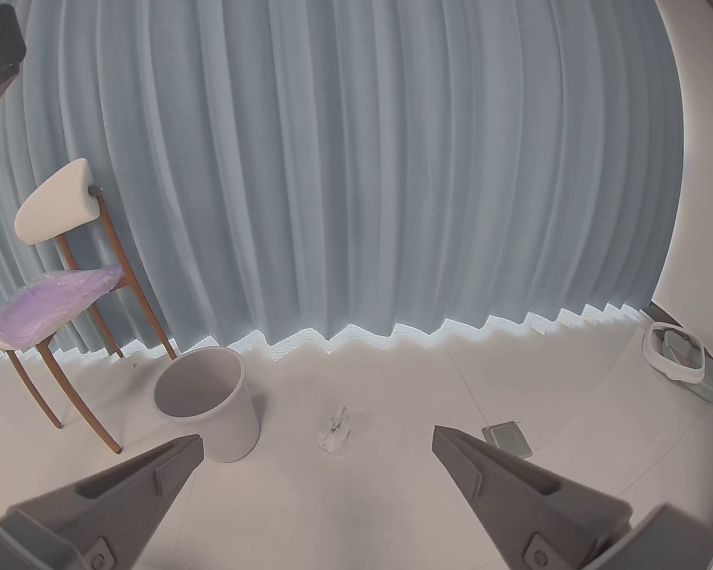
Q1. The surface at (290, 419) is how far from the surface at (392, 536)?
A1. 39.6cm

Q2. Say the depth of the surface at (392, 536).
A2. 35.7cm

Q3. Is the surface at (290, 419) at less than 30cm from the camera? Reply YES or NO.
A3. NO

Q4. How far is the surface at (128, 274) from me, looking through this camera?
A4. 62.2cm

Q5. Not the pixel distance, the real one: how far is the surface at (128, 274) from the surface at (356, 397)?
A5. 84.7cm

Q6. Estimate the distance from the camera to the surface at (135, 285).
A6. 64.8cm

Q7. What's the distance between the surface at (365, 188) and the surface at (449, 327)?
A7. 65.5cm

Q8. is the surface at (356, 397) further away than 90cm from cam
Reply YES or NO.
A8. NO

